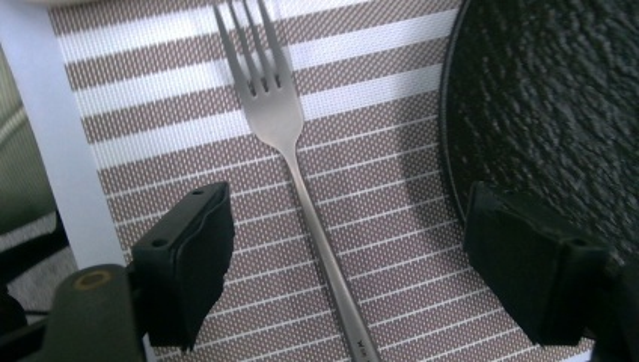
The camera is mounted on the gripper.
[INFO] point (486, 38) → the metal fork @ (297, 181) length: 9.9 cm
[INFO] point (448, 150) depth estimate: 13.2 cm
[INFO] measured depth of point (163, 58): 13.8 cm
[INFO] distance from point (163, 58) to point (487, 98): 13.9 cm
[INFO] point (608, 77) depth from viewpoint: 15.2 cm
